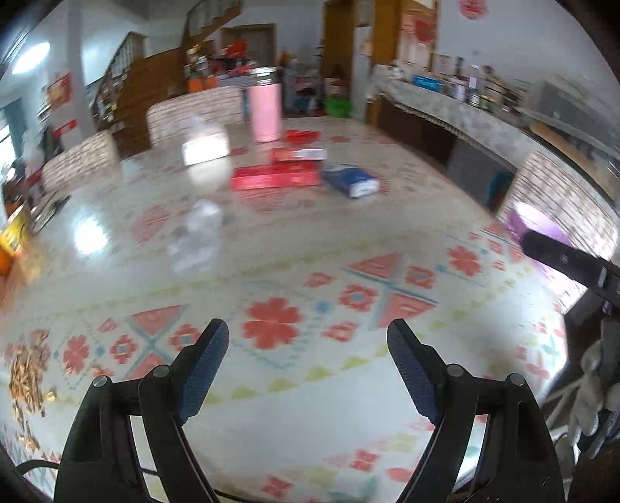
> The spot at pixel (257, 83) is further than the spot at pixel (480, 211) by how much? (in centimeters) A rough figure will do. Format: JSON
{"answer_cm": 6}
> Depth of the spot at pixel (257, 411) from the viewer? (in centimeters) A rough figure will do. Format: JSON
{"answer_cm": 15}
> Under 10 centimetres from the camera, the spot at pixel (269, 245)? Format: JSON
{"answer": false}
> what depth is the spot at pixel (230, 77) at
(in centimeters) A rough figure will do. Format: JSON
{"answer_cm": 213}
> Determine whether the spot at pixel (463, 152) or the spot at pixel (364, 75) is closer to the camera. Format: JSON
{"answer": "spot at pixel (463, 152)"}
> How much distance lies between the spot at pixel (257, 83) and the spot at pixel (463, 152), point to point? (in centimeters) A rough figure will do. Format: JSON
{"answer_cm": 175}
